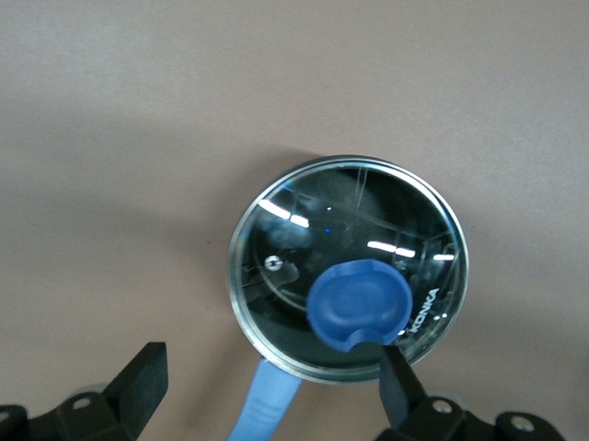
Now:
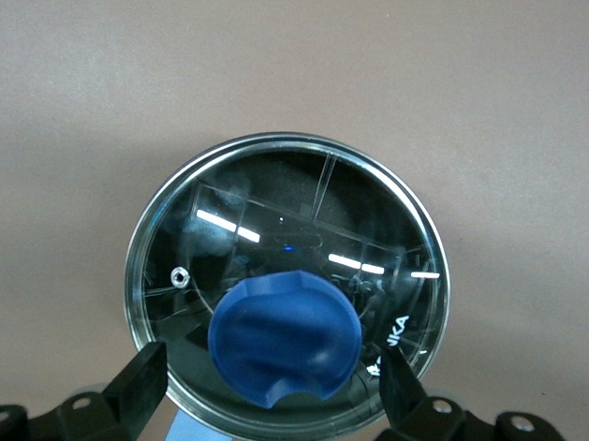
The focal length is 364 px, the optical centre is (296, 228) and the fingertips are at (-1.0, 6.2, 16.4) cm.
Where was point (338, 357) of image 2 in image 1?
[395, 316]
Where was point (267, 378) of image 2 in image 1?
[346, 332]
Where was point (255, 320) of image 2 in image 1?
[340, 293]
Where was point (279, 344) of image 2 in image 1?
[355, 309]
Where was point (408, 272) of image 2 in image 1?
[432, 255]
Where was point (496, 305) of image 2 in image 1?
[502, 279]
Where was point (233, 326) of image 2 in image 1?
[325, 297]
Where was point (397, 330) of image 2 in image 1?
[430, 299]
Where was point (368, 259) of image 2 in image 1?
[401, 245]
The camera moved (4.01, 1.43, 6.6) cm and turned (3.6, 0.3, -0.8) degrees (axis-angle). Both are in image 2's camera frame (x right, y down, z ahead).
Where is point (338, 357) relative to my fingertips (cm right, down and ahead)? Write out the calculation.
Match in image 1: (395, 316)
Lens distortion: small
Without the rotation = (395, 316) rotated by (-3.6, -0.3, 0.8) degrees = (393, 342)
Shift in x = 393 - 338 = 55 px
Pixels from centre = 393 - 296 = 97 px
Depth = (focal length × move right - pixels from centre × move ahead) / shift = (364 × 4.01 - 97 × 6.6) / 55 = (1459.64 - 640.2) / 55 = 819.44 / 55 = 14.9 cm
Right of the camera = (x - centre x) × depth / focal length = (338 - 296) × 14.9 / 364 = 1.7 cm
Down from the camera = (y - centre y) × depth / focal length = (357 - 228) × 14.9 / 364 = 5.3 cm
Offset = (right, down, depth) - fingertips = (1.7, 5.3, 14.9) - (-1.0, 6.2, 16.4) = (2.7, -0.9, -1.5) cm
Would the fingertips close on that exact spot? maybe
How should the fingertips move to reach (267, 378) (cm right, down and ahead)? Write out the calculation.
Match in image 1: (346, 332)
Lens distortion: small
Without the rotation = (346, 332) rotated by (-3.6, -0.3, 0.8) degrees = (343, 358)
Shift in x = 343 - 267 = 76 px
Pixels from centre = 343 - 296 = 47 px
Depth = (focal length × move right - pixels from centre × move ahead) / shift = (364 × 4.01 - 47 × 6.6) / 76 = (1459.64 - 310.2) / 76 = 1149.44 / 76 = 15.1 cm
Right of the camera = (x - centre x) × depth / focal length = (267 - 296) × 15.1 / 364 = -1.2 cm
Down from the camera = (y - centre y) × depth / focal length = (378 - 228) × 15.1 / 364 = 6.2 cm
Offset = (right, down, depth) - fingertips = (-1.2, 6.2, 15.1) - (-1.0, 6.2, 16.4) = (-0.2, 0.0, -1.3) cm
Would the fingertips close on that exact spot? yes
